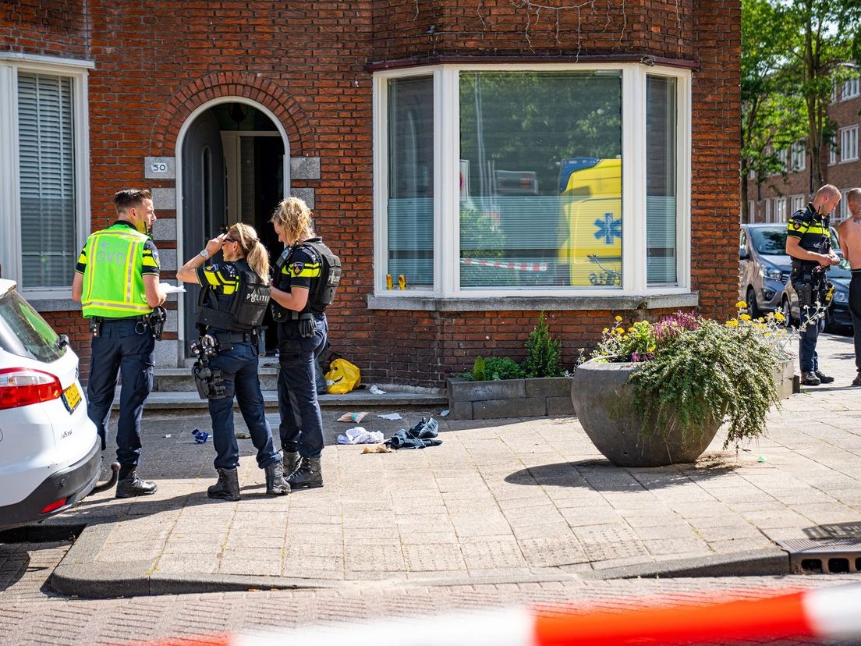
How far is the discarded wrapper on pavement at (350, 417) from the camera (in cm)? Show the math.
Edge pixels: (336, 420), (368, 412)
True size ≈ 30.8 cm
Size in pixels = sqrt((368 - 336)^2 + (420 - 412)^2) = 33 px
Focal length ≈ 1130 px
Depth = focal length * true size / size in pixels = 1130 * 30.8 / 33 = 1054.7 cm
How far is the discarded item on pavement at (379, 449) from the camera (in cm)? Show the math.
Edge pixels: (362, 451), (393, 449)
True size ≈ 25.5 cm
Size in pixels = sqrt((393 - 362)^2 + (451 - 449)^2) = 31 px
Depth = focal length * true size / size in pixels = 1130 * 25.5 / 31 = 929.5 cm
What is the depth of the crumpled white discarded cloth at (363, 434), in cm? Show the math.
Edge pixels: (337, 436), (384, 435)
True size ≈ 39.7 cm
Size in pixels = sqrt((384 - 337)^2 + (436 - 435)^2) = 47 px
Depth = focal length * true size / size in pixels = 1130 * 39.7 / 47 = 954.5 cm
